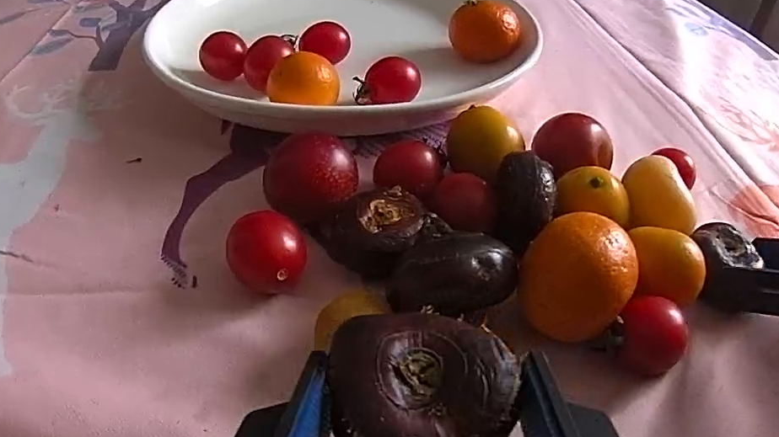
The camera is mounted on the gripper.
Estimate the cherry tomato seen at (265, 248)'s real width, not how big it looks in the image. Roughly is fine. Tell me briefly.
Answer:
Around 3 centimeters, I'd say.
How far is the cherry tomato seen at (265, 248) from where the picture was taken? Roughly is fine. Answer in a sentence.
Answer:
It's 18 centimeters away.
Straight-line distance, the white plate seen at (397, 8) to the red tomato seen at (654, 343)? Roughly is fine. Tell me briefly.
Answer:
Close to 33 centimeters.
